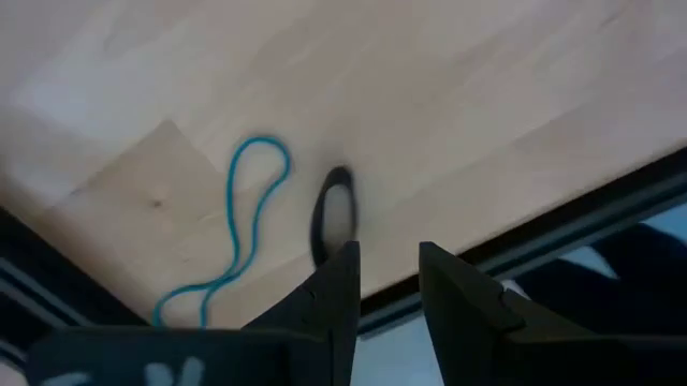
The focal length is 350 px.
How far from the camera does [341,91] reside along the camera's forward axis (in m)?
0.153

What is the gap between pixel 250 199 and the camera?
0.584ft

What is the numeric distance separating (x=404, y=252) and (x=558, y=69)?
11.4cm

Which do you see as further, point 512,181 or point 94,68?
point 512,181

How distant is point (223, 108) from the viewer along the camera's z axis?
0.156m

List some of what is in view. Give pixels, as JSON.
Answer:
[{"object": "blue band", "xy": [244, 219]}, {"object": "dark band", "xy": [331, 212]}]

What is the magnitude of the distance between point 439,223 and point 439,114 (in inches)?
2.33

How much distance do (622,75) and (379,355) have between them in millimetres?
202

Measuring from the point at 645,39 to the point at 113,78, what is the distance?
0.226m

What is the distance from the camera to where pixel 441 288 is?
0.082 meters

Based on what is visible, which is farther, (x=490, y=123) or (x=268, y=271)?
(x=268, y=271)

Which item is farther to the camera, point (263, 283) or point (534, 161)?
point (263, 283)

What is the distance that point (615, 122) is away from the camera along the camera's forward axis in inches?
6.27

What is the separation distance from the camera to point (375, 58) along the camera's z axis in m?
0.146

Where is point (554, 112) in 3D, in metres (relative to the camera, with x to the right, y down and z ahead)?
(0.094, -0.039, 0.157)

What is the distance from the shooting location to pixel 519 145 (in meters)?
0.164

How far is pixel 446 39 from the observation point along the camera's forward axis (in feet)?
0.468

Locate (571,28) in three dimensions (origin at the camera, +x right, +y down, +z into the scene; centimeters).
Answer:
(9.2, -6.9, 14.1)
